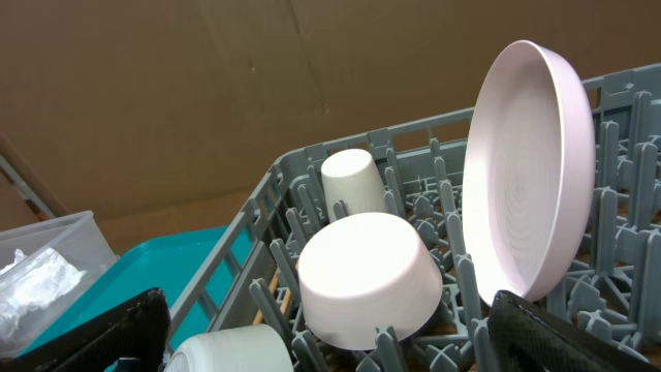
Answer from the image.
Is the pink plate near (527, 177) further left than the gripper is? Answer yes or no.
No.
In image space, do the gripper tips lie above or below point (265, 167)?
Below.
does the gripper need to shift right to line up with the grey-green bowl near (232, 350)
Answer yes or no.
No.
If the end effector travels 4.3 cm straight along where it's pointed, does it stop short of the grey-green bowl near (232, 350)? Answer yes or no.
Yes.
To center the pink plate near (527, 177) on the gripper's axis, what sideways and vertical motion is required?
Right 15.0 cm, then down 2.9 cm.
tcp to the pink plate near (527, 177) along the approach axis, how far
Roughly 16.1 cm.
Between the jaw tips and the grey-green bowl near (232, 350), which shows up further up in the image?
The jaw tips.
